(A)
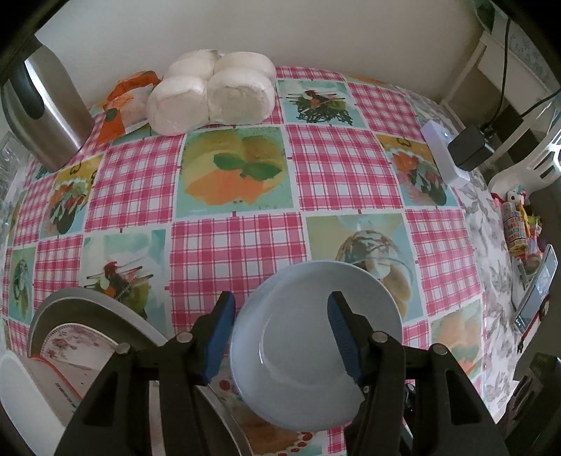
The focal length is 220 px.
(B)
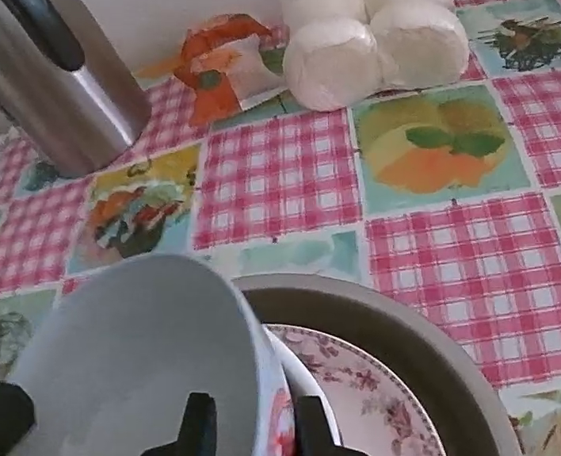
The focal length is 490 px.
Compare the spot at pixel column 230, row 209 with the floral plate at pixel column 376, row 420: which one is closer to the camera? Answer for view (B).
the floral plate at pixel column 376, row 420
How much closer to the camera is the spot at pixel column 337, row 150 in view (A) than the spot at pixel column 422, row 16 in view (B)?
3.9 inches
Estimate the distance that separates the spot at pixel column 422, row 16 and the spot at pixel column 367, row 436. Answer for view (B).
11.3 inches
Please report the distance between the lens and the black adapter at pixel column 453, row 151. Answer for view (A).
8.6 inches
